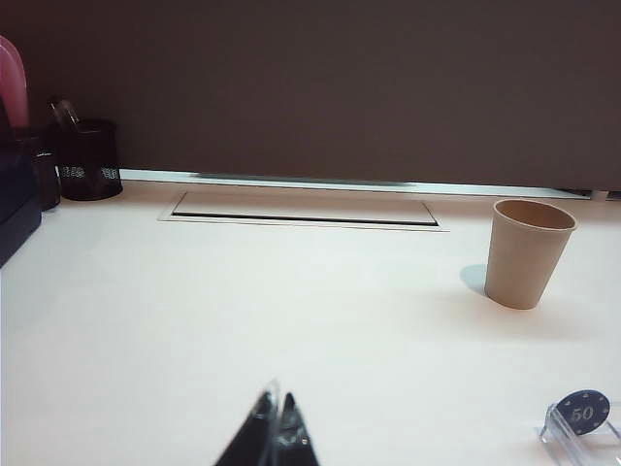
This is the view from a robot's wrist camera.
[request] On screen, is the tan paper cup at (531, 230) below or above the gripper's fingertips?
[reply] In the image, the tan paper cup at (531, 230) is above the gripper's fingertips.
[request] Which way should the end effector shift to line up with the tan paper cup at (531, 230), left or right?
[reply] The answer is right.
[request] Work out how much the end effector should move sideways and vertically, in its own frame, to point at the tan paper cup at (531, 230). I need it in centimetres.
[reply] You'd move 19.6cm to the right and 10.9cm down.
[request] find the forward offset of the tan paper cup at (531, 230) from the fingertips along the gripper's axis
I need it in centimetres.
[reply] That'd be 28.4cm.
